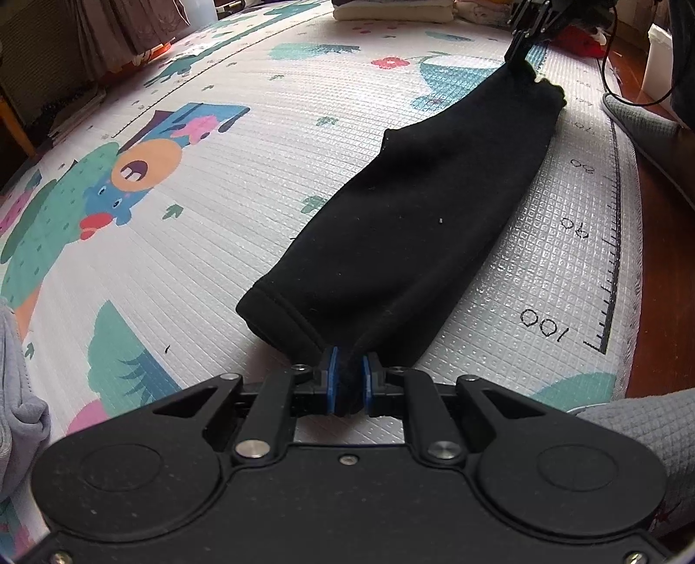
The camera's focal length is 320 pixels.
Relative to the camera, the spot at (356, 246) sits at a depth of 199 millimetres.
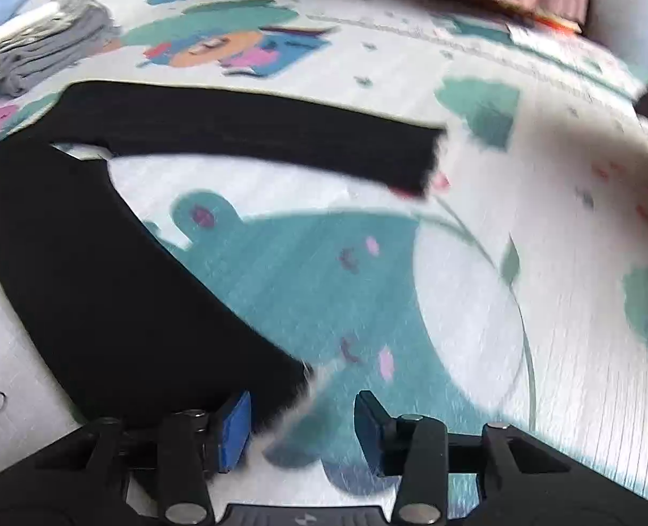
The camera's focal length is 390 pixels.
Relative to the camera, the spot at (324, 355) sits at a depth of 193 millimetres.
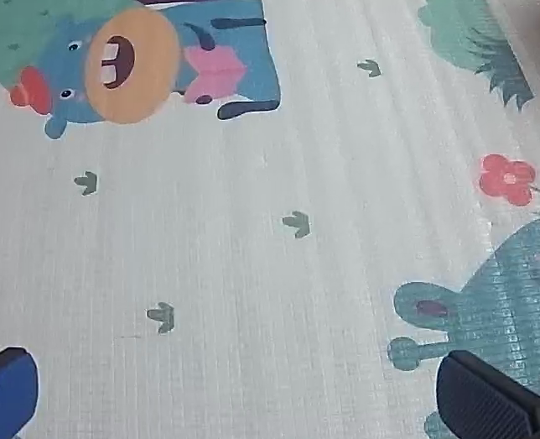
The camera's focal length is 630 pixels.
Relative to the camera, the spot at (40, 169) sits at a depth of 551 millimetres.
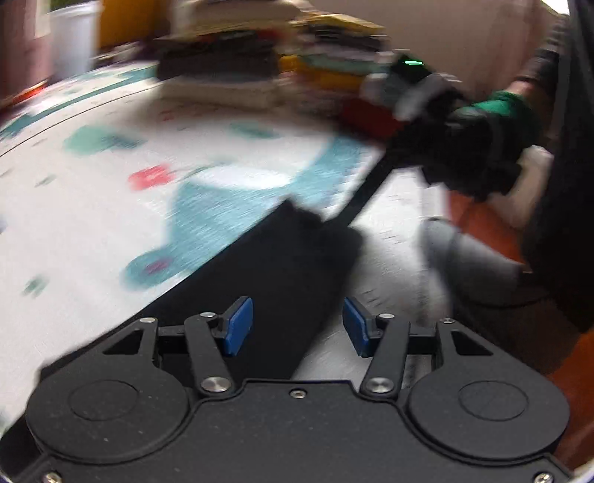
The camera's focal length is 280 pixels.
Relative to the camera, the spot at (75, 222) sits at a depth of 226 millimetres.
